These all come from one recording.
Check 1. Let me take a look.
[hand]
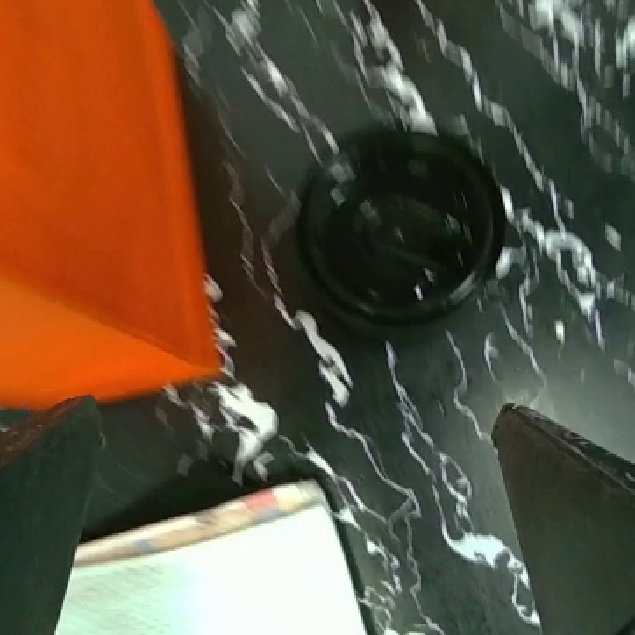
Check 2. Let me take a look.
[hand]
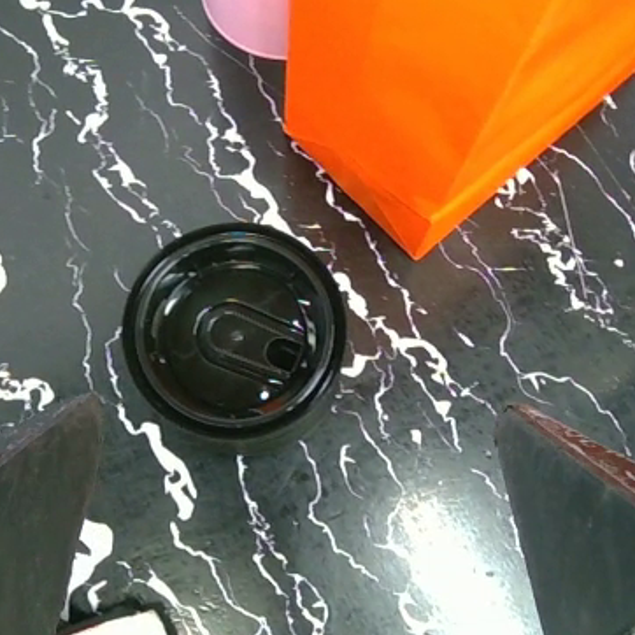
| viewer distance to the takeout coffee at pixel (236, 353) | 28.7cm. |
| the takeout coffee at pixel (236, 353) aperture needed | 8.9cm. |
